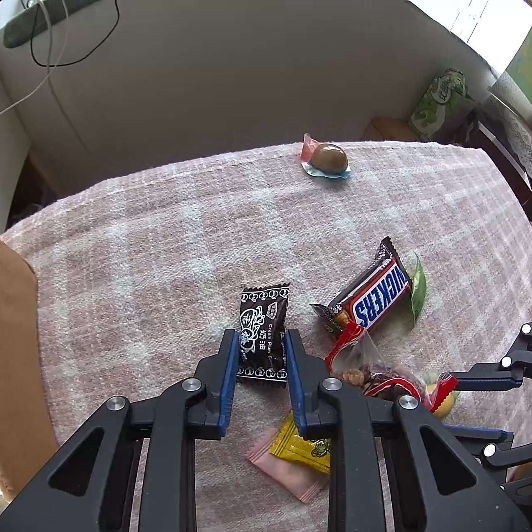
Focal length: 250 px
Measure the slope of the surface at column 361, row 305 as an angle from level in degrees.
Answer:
5
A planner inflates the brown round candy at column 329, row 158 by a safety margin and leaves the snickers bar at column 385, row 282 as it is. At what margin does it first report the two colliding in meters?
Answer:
0.063
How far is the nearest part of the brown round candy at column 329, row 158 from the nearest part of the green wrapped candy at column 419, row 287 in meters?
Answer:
0.081
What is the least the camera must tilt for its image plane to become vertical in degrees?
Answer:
66
